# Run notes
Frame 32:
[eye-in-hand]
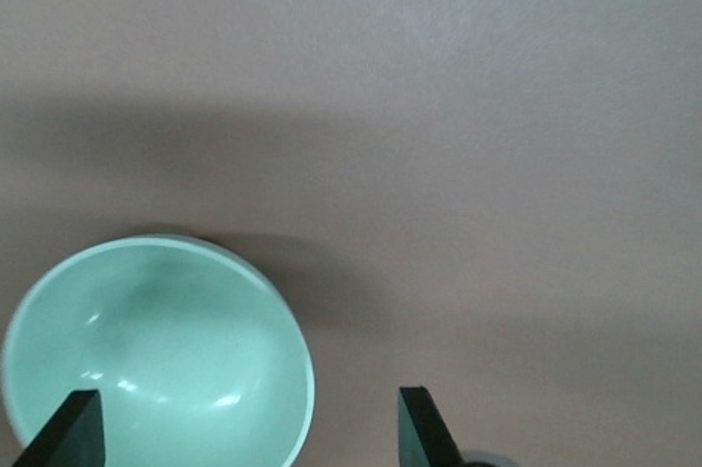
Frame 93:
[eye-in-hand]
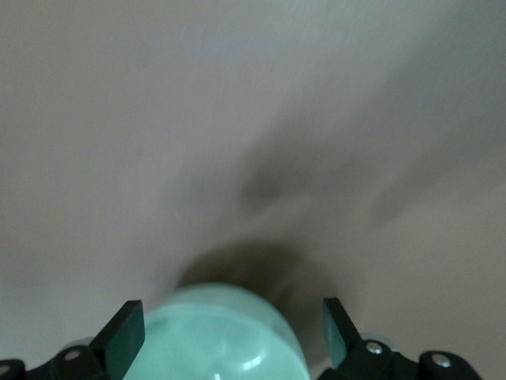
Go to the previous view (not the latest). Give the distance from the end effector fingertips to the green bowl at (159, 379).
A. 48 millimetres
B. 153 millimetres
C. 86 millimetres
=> B
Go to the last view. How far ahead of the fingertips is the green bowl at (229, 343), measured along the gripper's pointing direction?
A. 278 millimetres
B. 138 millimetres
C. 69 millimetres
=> C
